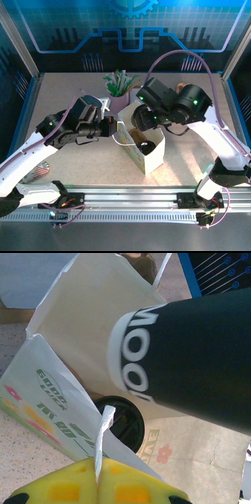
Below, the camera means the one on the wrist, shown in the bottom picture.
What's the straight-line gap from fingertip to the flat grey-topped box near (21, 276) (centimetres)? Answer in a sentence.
From the end effector fingertips to the flat grey-topped box near (21, 276) it is 38 centimetres.
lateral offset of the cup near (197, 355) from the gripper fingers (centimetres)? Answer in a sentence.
To line the gripper up with the cup near (197, 355), it needs to move 5 centimetres to the right.
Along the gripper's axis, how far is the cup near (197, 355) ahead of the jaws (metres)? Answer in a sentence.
The forward offset of the cup near (197, 355) from the gripper's fingertips along the approach axis is 0.03 metres.
